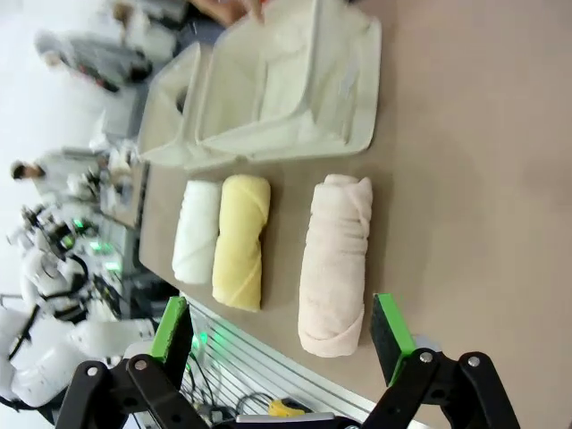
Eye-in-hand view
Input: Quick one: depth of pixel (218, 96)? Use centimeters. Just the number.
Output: 55.4
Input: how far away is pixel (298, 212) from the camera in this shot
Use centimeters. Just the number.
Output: 49.6
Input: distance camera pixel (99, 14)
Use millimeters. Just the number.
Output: 3442
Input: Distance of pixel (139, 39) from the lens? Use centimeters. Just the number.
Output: 320.3
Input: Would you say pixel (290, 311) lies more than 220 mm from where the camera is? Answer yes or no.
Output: Yes
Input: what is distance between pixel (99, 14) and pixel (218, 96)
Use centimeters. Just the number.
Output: 477.1
